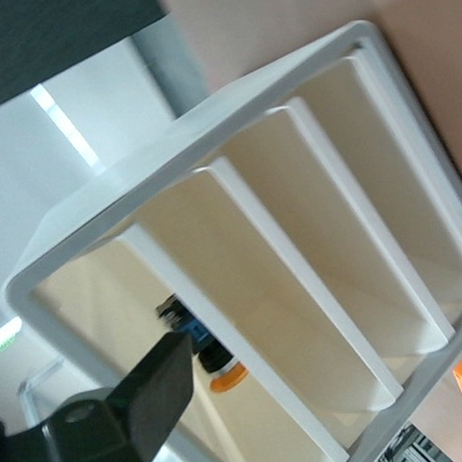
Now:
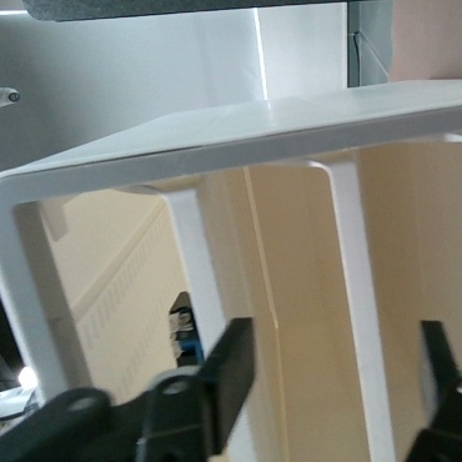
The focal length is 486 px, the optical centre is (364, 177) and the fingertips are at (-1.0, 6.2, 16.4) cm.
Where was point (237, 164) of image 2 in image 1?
[149, 196]
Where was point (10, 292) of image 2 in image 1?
[58, 347]
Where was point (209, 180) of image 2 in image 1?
[140, 214]
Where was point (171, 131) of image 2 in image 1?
[79, 209]
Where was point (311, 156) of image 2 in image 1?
[193, 167]
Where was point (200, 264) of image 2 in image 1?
[172, 272]
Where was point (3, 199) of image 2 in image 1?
[20, 293]
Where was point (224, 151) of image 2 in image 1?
[137, 193]
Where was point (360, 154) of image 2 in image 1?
[222, 149]
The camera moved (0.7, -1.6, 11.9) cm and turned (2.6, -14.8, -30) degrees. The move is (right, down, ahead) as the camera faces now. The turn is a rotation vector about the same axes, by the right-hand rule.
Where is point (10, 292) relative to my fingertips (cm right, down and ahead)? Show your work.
Same point in image 1: (58, 347)
Lens distortion: small
Corrected for the turn = (58, 347) rotated by (-2.6, 14.8, 30) degrees = (164, 221)
Parallax in x = 164 - 10 = 154 px
Pixels from centre = 164 - 364 = -200 px
Depth = (focal length * move right - pixels from centre * move ahead) / parallax = (486 * 0.7 - (-200) * 11.9) / 154 = (340.2 - (-2380)) / 154 = 2720.2 / 154 = 17.7 cm
Right of the camera ≈ -13.1 cm
Down from the camera ≈ 4.3 cm
From the fingertips = (right, down, depth) - fingertips = (-13.1, 4.3, 17.7) - (-1.0, 6.2, 16.4) = (-12.1, -1.9, 1.3) cm
Between the fingers? no
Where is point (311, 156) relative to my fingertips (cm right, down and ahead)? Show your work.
Same point in image 1: (193, 167)
Lens distortion: small, but the shift is too small to rely on once the turn is undone
Depth by eye ≈ 20.2 cm
Right of the camera = (x - centre x) * depth / focal length = (311 - 364) * 20.2 / 486 = -2.2 cm
Down from the camera = (y - centre y) * depth / focal length = (156 - 177) * 20.2 / 486 = -0.9 cm
From the fingertips = (right, down, depth) - fingertips = (-2.2, -0.9, 20.2) - (-1.0, 6.2, 16.4) = (-1.2, -7.1, 3.8) cm
Between the fingers? no
